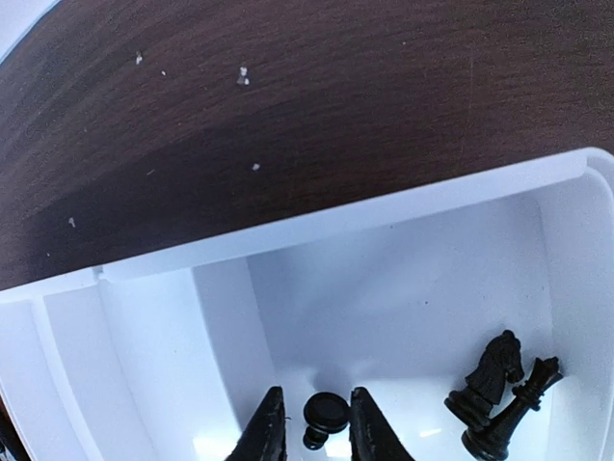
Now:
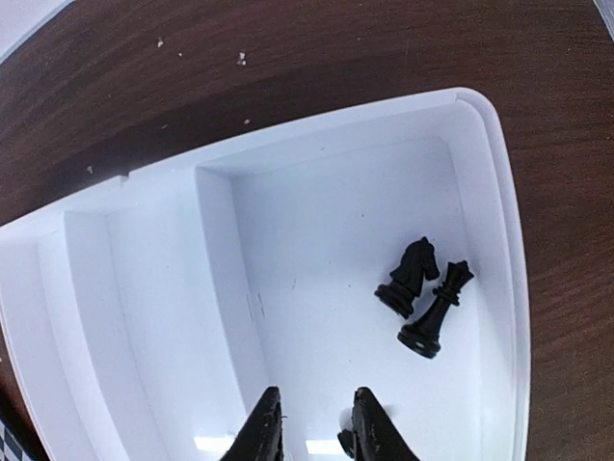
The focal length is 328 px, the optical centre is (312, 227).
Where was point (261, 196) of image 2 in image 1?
[284, 276]
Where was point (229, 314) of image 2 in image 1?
hidden
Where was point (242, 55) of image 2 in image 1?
[243, 71]
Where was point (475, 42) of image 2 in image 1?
[559, 48]
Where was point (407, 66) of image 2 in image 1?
[477, 81]
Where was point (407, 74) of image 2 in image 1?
[478, 94]
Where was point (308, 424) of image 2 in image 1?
out of view
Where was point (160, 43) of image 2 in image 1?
[139, 59]
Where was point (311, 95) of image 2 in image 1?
[347, 127]
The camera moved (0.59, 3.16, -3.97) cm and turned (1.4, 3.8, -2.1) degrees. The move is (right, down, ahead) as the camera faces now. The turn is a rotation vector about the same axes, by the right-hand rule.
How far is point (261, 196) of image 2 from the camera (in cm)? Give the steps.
Same point in image 1: (284, 276)
Lens distortion: small
With the camera's turn undone = (284, 276) rotated by (-1.4, -3.8, 2.1) degrees = (260, 283)
Disparity in y = 283 - 196 = 87 px
Pixels from centre = 283 - 227 = 56 px
Depth = (focal length × move down - pixels from centre × move ahead) / disparity = (328 × 3.16 - 56 × (-3.97)) / 87 = (1036.48 - (-222.32)) / 87 = 1258.8 / 87 = 14.5 cm
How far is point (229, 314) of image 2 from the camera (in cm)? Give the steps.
Same point in image 1: hidden, so can't triangulate
Depth by eye ≈ 12.1 cm
